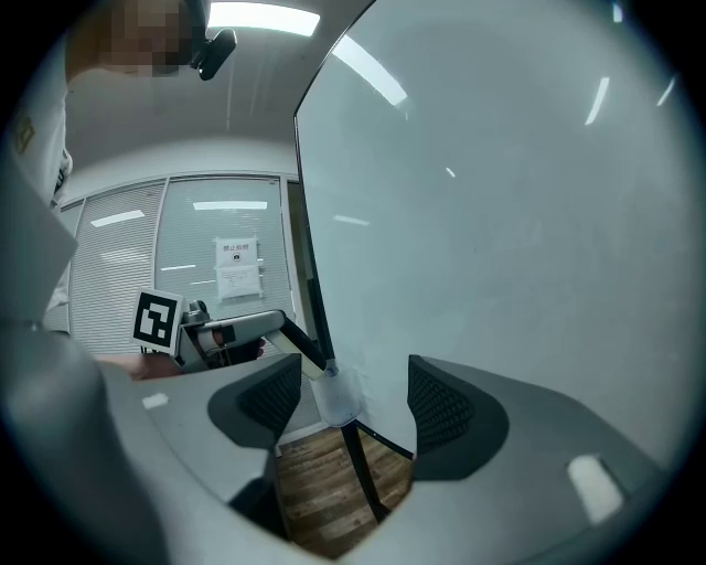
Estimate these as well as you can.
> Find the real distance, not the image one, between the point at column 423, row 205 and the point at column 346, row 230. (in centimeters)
12.5
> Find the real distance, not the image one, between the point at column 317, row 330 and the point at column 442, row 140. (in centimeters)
36.4
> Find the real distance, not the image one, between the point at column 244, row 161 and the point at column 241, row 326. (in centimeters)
185.7
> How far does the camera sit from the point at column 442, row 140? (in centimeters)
11.5
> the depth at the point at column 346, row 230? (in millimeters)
243
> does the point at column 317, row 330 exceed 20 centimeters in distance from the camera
yes
